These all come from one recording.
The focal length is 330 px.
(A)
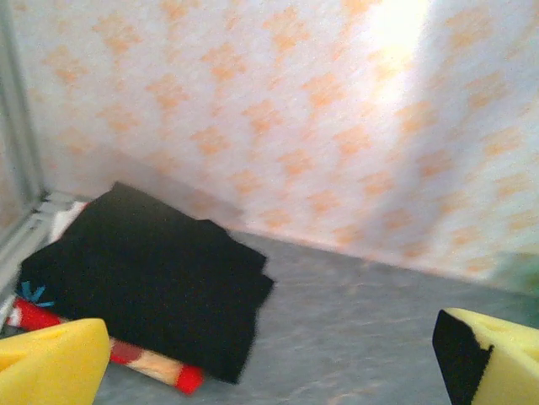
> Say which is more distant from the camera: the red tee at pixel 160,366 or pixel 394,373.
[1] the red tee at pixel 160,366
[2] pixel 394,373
[2] pixel 394,373
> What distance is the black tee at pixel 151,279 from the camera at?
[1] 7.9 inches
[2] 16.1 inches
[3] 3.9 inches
[2] 16.1 inches
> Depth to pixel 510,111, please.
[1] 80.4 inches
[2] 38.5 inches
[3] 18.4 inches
[3] 18.4 inches
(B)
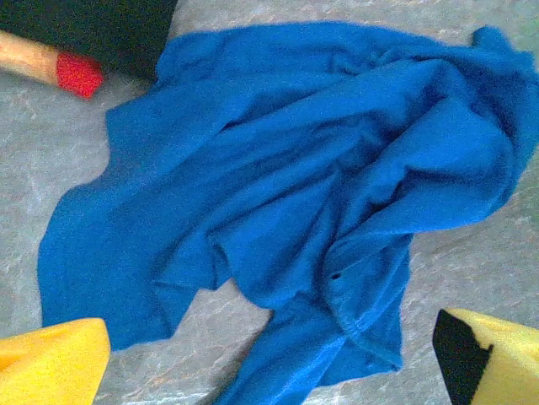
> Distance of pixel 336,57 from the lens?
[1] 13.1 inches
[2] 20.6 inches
[1] 13.1 inches
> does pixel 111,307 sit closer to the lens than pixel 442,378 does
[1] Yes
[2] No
[1] Yes
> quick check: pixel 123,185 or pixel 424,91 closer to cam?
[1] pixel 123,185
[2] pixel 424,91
[1] pixel 123,185
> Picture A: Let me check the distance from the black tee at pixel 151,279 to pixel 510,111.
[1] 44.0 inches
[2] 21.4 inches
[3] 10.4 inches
[2] 21.4 inches
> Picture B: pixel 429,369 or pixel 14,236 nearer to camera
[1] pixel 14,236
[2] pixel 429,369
[1] pixel 14,236
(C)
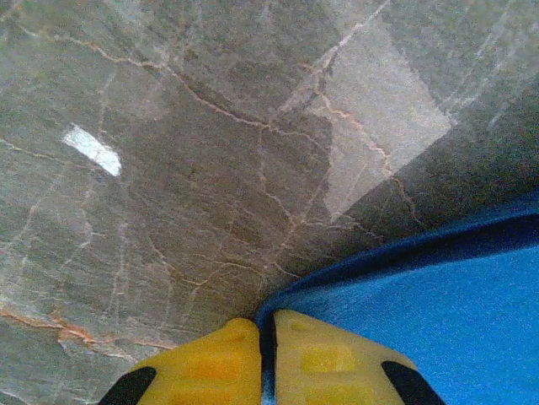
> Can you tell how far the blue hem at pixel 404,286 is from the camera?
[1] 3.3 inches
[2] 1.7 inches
[1] 3.3 inches
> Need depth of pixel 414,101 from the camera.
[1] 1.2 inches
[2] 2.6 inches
[2] 2.6 inches
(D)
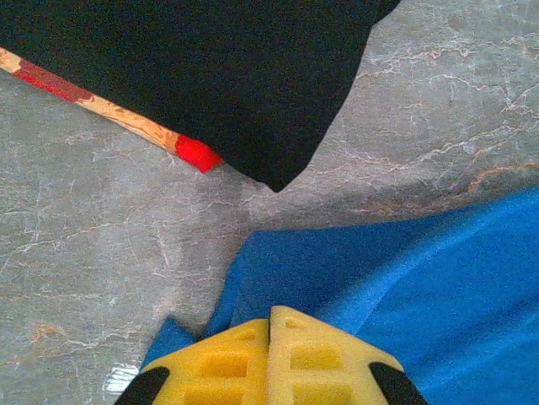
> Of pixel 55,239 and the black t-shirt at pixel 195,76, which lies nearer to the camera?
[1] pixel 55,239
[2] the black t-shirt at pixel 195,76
[2] the black t-shirt at pixel 195,76
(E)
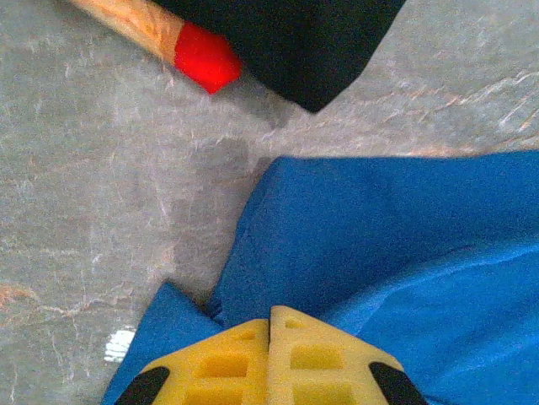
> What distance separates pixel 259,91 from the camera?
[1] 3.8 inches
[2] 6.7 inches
[2] 6.7 inches
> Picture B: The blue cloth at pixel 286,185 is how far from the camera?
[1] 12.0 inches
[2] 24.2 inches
[1] 12.0 inches
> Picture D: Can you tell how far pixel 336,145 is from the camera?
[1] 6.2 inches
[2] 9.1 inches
[2] 9.1 inches
